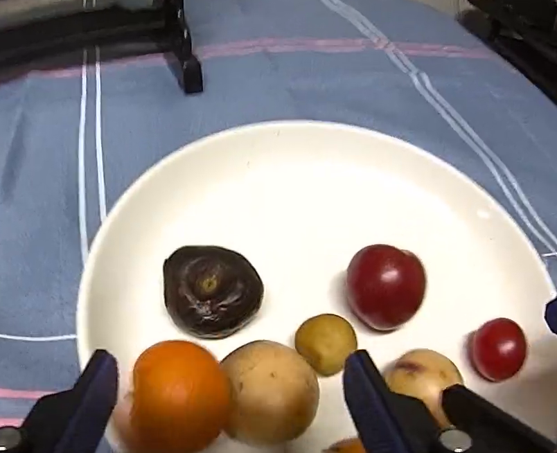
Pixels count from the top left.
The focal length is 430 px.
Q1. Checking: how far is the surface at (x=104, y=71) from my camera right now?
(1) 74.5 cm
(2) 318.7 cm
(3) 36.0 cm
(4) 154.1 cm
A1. 3

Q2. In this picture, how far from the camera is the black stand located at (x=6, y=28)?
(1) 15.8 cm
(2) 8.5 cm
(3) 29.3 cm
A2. 3

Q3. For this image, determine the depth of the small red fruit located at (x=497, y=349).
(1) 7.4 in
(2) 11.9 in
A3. 1

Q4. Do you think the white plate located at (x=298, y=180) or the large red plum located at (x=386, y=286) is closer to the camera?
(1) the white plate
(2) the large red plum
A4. 2

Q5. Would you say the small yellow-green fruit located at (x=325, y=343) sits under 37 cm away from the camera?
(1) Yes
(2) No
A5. 1

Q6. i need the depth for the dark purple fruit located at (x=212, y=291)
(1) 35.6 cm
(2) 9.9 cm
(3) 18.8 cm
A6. 3

